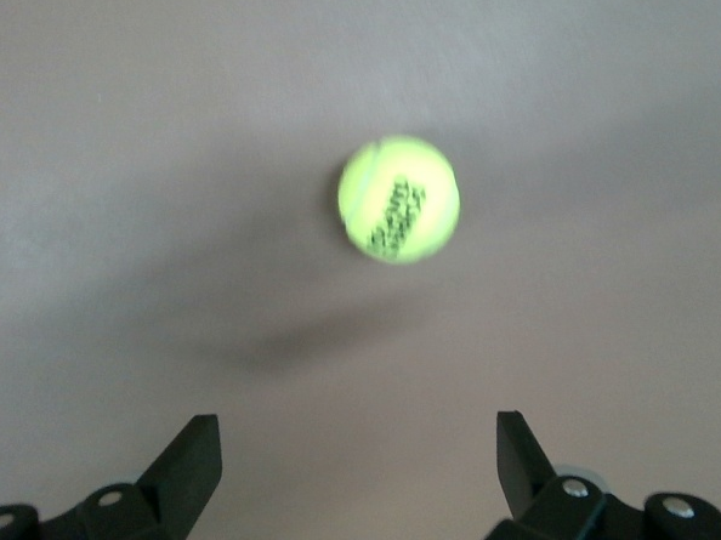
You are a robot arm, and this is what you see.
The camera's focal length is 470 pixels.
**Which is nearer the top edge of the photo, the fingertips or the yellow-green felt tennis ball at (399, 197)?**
the yellow-green felt tennis ball at (399, 197)

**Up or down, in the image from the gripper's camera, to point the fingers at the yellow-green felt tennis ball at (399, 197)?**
up

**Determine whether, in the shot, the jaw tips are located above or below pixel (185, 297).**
below

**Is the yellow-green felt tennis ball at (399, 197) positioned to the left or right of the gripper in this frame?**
right

